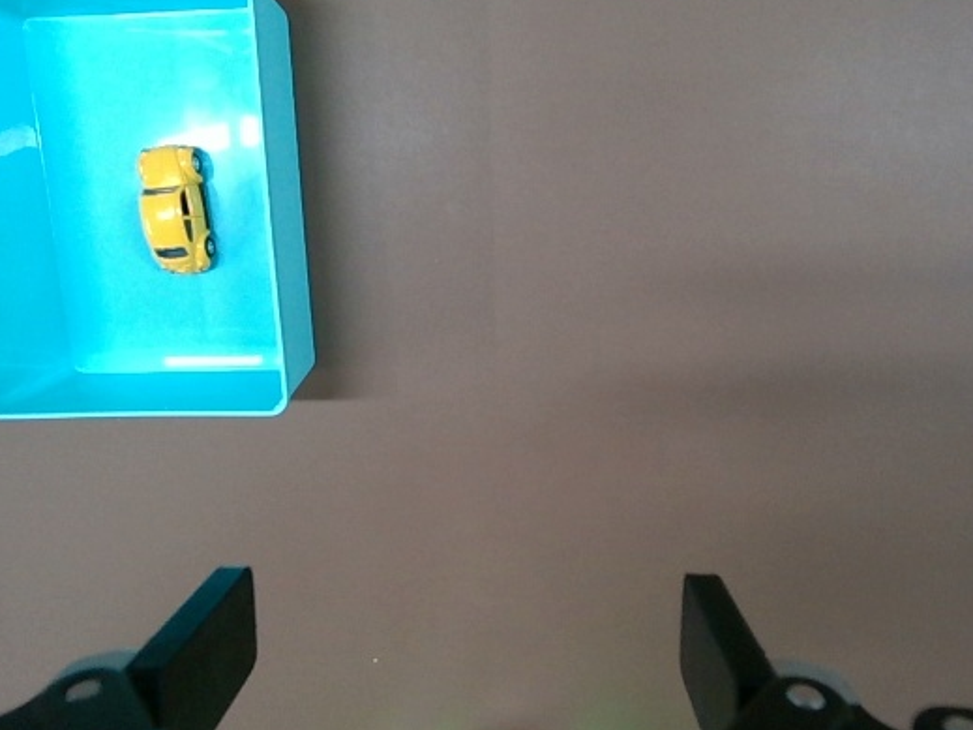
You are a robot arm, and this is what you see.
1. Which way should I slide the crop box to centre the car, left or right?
left
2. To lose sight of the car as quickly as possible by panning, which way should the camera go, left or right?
right
